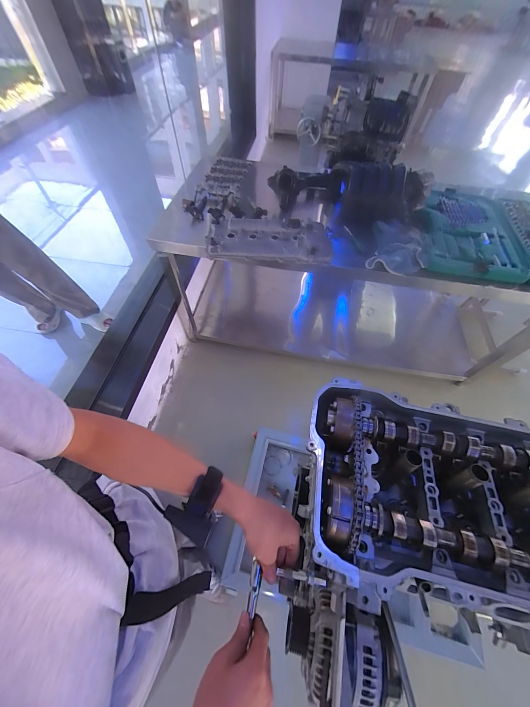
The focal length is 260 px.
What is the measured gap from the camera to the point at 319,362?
5.196 ft

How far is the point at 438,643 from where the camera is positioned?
86.6cm

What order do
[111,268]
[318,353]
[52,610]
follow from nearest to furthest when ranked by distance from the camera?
[52,610] < [318,353] < [111,268]

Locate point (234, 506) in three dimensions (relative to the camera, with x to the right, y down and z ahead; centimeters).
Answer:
(-4.1, 20.4, 34.8)

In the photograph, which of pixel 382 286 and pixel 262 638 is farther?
pixel 382 286

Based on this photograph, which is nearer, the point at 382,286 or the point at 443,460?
the point at 443,460

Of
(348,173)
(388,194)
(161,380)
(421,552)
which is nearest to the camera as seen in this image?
(421,552)

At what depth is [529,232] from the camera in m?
1.012

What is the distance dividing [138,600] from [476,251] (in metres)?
1.349

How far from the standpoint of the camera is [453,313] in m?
1.528

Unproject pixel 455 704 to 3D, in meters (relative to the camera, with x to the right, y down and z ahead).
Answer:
(1.056, 1.943, 1.436)

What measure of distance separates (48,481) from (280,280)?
1690 millimetres

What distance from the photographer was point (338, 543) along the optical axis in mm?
329

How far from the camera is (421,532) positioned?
0.335 meters

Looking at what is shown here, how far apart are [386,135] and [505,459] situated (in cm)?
208.7

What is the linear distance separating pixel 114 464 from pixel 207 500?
133 mm

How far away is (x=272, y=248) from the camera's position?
3.240ft

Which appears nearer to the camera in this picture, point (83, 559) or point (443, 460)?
point (83, 559)

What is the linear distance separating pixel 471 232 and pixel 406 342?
0.796m

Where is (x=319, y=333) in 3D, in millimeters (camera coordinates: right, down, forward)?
(359, -131, 1698)

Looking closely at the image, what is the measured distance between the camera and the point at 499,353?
131.0cm

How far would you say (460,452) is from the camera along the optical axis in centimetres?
40.8

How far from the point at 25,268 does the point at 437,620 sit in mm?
2367
